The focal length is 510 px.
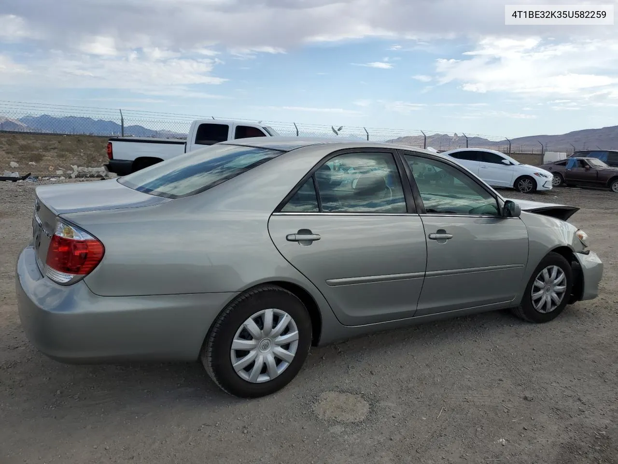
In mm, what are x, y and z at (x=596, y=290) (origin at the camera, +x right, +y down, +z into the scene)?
(2684, 549, 4805)

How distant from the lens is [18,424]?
276 centimetres

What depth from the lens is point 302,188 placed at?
10.5 ft

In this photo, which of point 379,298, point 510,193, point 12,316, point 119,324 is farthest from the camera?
point 510,193

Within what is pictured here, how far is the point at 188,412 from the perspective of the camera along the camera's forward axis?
2967 millimetres

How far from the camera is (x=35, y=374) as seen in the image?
3.30 metres

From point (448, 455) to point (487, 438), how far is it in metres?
0.31

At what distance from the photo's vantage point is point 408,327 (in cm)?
429

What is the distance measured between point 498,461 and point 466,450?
166 millimetres

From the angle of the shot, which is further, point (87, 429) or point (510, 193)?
point (510, 193)

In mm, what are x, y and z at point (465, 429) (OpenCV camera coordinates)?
(880, 1108, 2887)

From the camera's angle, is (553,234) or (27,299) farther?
(553,234)

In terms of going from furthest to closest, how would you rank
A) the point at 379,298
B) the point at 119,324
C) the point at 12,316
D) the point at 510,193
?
the point at 510,193
the point at 12,316
the point at 379,298
the point at 119,324

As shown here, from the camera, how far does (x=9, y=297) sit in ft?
14.9

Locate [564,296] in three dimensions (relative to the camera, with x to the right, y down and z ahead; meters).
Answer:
(2.29, 0.57, 4.61)

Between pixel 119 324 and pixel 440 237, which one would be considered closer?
pixel 119 324

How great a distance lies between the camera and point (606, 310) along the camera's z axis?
503 cm

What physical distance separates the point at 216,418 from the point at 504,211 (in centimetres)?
264

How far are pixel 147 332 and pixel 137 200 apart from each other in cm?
79

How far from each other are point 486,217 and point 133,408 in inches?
111

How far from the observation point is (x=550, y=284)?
14.8 ft

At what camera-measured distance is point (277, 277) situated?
9.70ft

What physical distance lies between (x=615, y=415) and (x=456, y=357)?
3.49ft
